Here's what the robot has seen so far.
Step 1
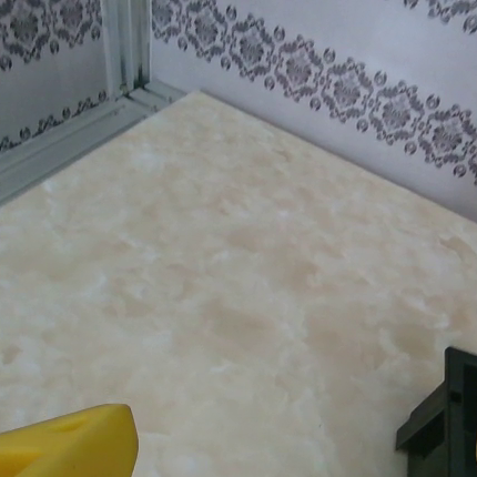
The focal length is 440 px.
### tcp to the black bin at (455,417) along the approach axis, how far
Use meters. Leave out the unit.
0.107

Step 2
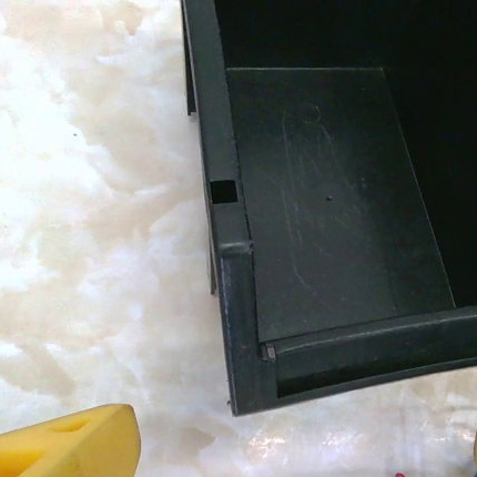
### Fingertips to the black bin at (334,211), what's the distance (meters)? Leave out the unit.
0.130

